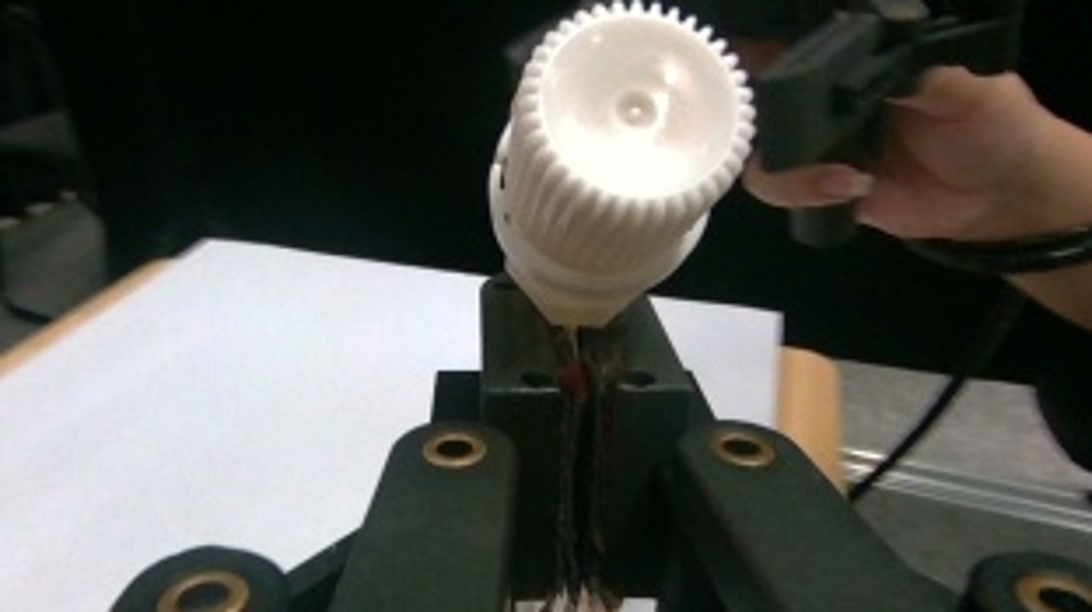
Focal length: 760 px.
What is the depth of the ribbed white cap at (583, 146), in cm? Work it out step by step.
Physical span ≈ 2.2 cm
Edges: (513, 105), (706, 219)
Span in the image = √((706 - 513)² + (219 - 105)²) = 224 px
Depth = focal length · physical span / span in the image = 760 · 2.2 / 224 = 7.5 cm
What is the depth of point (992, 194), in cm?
27.9
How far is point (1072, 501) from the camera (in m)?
1.233
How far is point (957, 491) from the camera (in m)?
1.261
